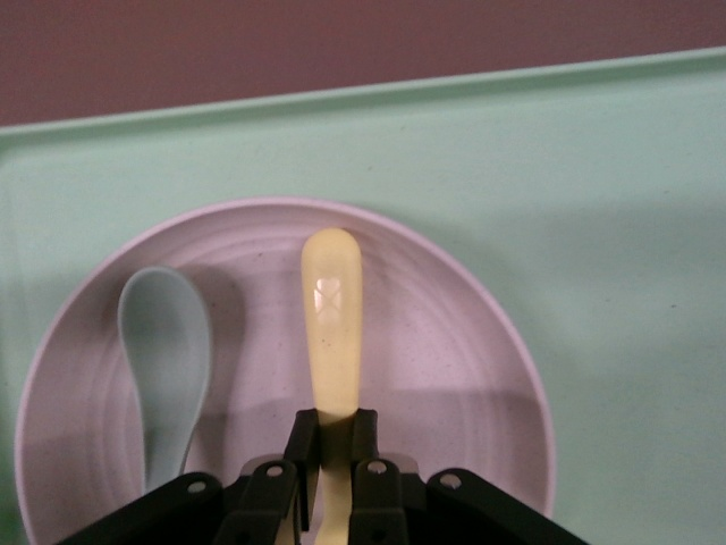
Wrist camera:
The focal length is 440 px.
grey-green spoon pixel	x=166, y=362
the spot at pixel x=163, y=260 camera depth	17 cm
